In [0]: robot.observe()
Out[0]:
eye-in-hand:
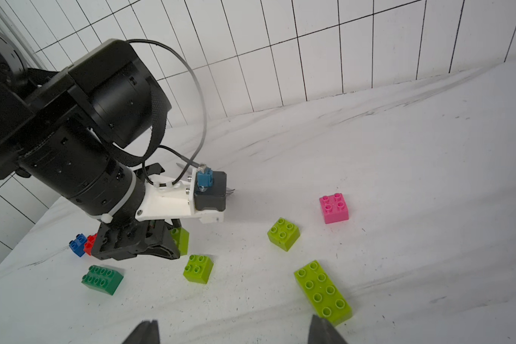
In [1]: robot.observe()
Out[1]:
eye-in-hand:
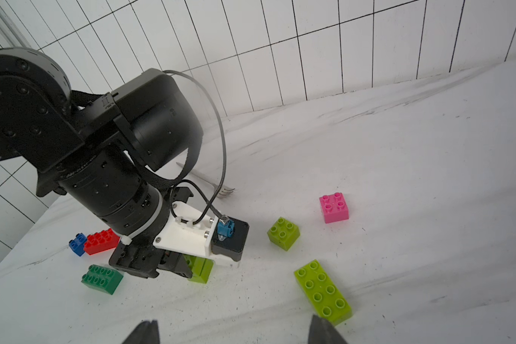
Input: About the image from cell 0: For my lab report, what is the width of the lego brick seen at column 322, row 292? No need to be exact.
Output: Around 3 centimetres
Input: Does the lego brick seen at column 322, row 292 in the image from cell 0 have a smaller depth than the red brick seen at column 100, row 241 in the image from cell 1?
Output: Yes
